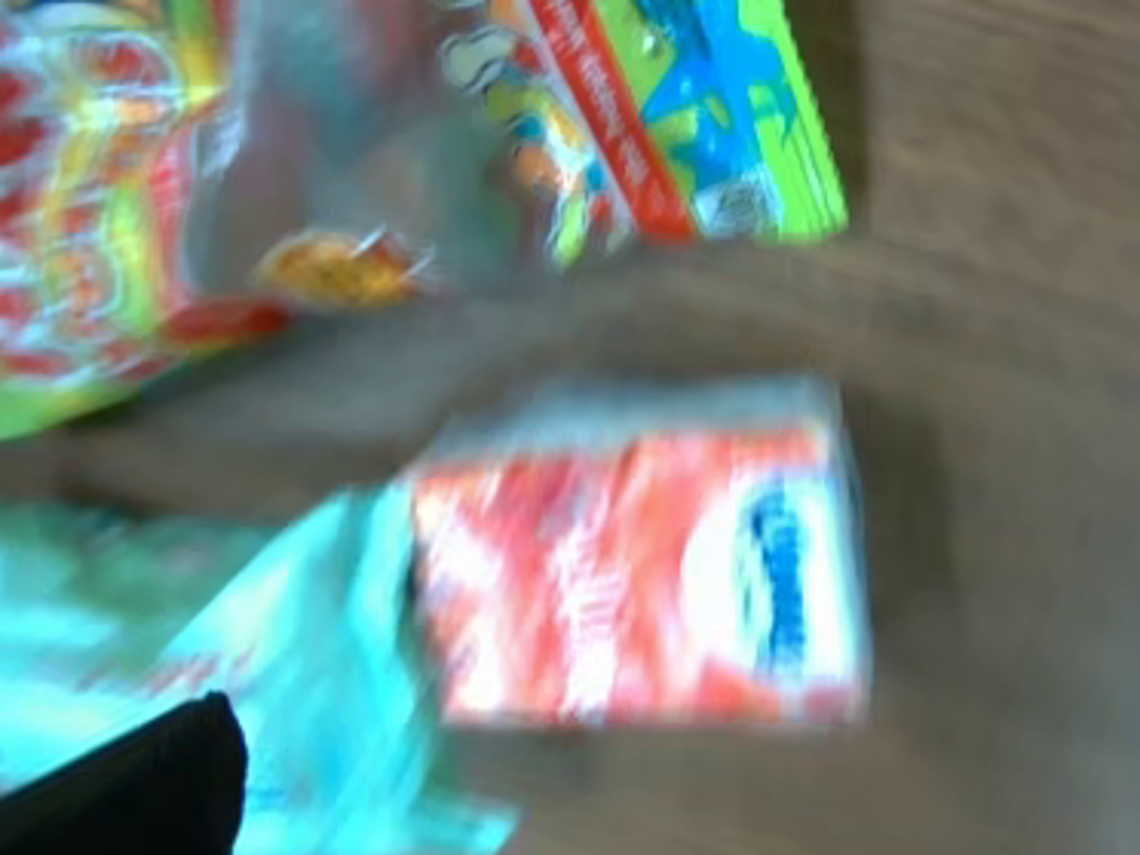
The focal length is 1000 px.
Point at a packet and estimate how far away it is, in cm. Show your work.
Pixel: (638, 516)
Edges: (416, 571), (857, 548)
Size in pixels = √((857 - 416)² + (571 - 548)²) = 442 px
Actual size ≈ 6.9 cm
Distance = focal length · actual size / size in pixels = 1000 · 6.9 / 442 = 15.6 cm
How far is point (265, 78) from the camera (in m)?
0.133
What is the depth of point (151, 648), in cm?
16.0
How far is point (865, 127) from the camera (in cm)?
15.7
